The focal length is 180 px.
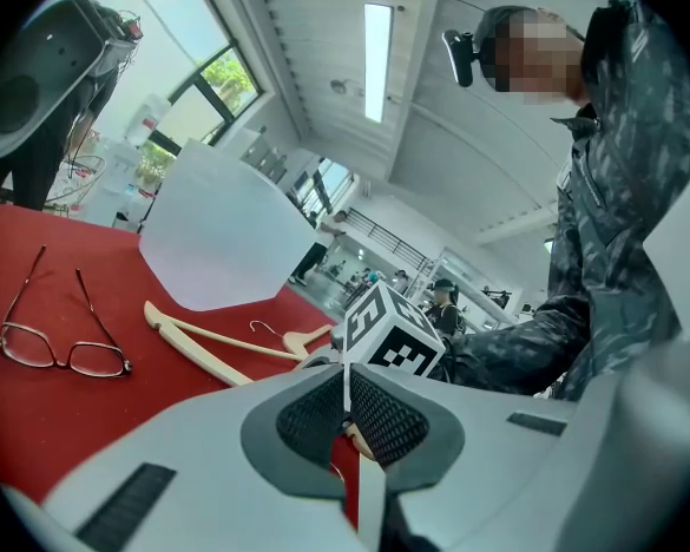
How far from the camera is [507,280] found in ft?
9.55

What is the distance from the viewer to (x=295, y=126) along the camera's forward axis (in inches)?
108.44

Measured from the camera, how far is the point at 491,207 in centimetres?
212.8

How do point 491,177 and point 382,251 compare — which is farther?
point 382,251

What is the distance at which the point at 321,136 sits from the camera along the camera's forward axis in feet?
9.99

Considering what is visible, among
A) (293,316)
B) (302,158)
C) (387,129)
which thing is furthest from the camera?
(302,158)

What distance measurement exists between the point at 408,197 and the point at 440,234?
175.8 centimetres

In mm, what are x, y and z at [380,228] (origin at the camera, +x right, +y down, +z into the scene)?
(894, -1214, 4396)

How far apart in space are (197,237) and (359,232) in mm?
4380

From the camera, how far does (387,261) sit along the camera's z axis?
14.285ft

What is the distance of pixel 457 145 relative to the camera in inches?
65.13

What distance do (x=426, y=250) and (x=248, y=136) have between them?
4311 millimetres

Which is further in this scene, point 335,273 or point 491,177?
point 335,273

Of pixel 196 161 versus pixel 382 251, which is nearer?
pixel 196 161

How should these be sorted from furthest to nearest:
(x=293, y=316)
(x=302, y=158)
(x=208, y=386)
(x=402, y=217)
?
(x=402, y=217), (x=302, y=158), (x=293, y=316), (x=208, y=386)

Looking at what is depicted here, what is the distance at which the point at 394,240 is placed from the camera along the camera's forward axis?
14.252 ft

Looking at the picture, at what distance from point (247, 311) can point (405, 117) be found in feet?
7.61

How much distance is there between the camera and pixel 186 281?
241 millimetres

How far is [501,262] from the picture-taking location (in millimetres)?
2948

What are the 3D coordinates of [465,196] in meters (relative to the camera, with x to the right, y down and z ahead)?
(1.864, -1.238, 2.324)

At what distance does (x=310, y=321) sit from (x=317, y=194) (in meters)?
4.63

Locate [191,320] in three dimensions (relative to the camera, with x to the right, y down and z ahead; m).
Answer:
(-0.270, 0.079, 0.257)

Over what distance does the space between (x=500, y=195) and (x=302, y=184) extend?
4115 mm
